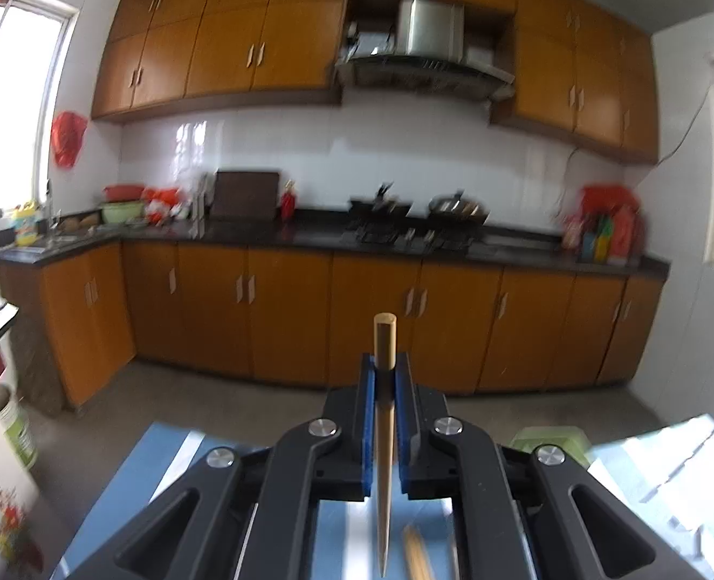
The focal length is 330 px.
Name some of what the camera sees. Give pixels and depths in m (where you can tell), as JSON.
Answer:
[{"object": "green utensil holder", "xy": [548, 436]}, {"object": "kitchen cabinets", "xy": [289, 313], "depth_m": 1.457}, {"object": "blue striped tablecloth", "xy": [158, 469], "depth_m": 0.367}, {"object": "wooden chopstick", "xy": [383, 442]}]

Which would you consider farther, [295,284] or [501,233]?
[501,233]

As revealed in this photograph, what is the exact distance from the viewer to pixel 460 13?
121.2 cm

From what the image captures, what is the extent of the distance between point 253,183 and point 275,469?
1.931 m

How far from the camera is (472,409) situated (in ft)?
4.946

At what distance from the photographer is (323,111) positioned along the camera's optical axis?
1.707 meters

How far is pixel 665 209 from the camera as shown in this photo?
1300 mm

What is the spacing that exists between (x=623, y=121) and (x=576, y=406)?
1670 millimetres

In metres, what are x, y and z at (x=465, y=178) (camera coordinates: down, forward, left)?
(-0.646, 1.775, -0.624)

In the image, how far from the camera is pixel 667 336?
1.264m

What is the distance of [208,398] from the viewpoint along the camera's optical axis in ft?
4.748

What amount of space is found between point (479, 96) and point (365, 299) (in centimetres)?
126.6

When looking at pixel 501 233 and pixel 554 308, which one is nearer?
pixel 554 308

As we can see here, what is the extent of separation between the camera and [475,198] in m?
1.806

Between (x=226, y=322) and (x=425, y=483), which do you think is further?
(x=226, y=322)

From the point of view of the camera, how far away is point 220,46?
4.149 ft

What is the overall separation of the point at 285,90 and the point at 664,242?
7.548 ft

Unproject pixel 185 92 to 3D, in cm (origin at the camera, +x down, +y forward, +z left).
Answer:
(-101.9, 134.6, 93.0)
